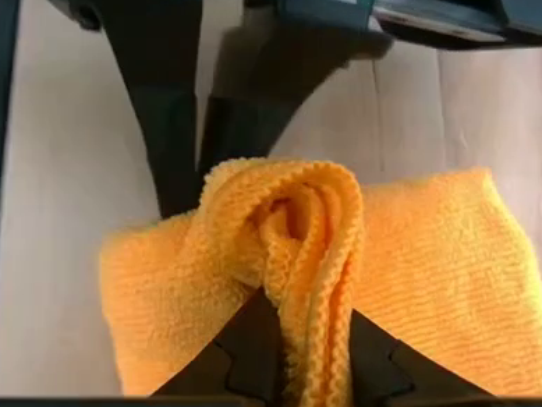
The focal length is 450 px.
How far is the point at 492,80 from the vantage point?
177mm

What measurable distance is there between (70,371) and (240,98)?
0.093 m

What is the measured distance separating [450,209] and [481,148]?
1.77 inches

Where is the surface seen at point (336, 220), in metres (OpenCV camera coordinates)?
(0.014, 0.004, 0.097)

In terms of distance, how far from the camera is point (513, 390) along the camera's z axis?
121 millimetres

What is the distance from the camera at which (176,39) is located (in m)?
0.094

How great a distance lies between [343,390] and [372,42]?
0.237 feet

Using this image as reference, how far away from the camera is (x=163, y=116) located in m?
0.104

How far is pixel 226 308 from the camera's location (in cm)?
10.1

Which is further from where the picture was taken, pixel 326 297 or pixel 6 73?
pixel 6 73

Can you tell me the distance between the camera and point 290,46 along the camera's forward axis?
0.100 meters

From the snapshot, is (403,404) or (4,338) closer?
(403,404)

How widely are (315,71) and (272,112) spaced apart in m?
0.014

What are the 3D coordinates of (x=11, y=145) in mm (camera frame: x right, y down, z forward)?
(-82, -18, 140)

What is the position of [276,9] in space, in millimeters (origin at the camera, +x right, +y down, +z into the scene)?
(1, -40, 96)

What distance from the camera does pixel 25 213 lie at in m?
0.136

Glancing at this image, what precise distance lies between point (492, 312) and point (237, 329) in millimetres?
84

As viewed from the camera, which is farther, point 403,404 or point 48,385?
point 48,385

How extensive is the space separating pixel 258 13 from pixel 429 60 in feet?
0.297

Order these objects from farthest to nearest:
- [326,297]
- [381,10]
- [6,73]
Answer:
[6,73]
[381,10]
[326,297]

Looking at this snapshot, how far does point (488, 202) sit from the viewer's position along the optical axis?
0.142 metres

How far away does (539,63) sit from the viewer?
0.599 ft

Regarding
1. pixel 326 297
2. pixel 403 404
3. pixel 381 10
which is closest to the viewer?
pixel 403 404
